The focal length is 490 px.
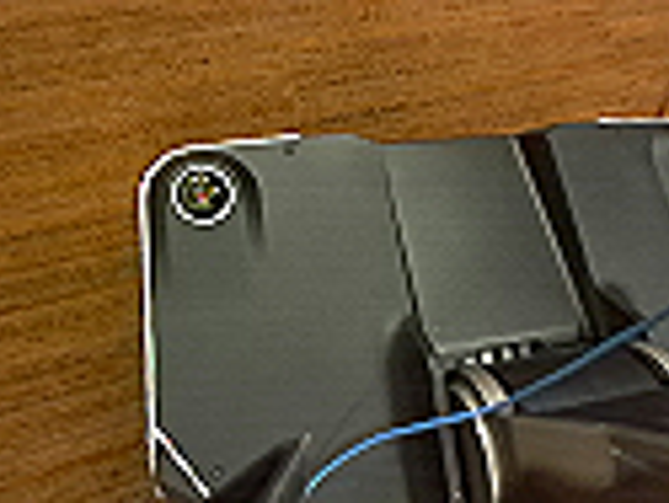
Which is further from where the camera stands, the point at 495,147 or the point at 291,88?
the point at 291,88

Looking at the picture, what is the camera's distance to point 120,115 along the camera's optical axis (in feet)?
2.394

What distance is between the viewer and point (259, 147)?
18.71 inches

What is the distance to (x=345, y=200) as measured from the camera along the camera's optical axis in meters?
0.471

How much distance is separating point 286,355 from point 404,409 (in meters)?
0.111

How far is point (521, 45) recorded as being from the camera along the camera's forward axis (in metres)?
0.823

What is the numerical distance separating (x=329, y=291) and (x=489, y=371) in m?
0.158

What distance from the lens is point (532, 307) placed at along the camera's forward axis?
483 mm

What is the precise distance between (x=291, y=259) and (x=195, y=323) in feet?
0.325

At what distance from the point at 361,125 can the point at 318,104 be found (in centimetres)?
7.5

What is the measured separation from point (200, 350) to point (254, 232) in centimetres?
11.3

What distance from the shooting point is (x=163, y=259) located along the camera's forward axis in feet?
1.438

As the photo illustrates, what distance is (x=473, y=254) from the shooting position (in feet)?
1.638

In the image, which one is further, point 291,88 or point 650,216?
point 291,88

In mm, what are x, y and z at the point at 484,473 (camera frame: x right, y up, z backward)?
(106, -157, -335)

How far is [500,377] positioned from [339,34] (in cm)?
63.4

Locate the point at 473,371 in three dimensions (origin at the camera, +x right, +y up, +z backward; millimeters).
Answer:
(106, -91, -360)

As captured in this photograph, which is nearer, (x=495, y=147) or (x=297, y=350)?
(x=297, y=350)

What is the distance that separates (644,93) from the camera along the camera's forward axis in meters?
0.843

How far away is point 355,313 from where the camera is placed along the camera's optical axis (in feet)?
1.436

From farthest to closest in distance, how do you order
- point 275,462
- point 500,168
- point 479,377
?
point 500,168 > point 479,377 > point 275,462

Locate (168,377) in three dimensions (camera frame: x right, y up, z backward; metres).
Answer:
(-0.136, -0.104, -0.412)

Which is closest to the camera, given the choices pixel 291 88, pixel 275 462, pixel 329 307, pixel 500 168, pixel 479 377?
pixel 275 462
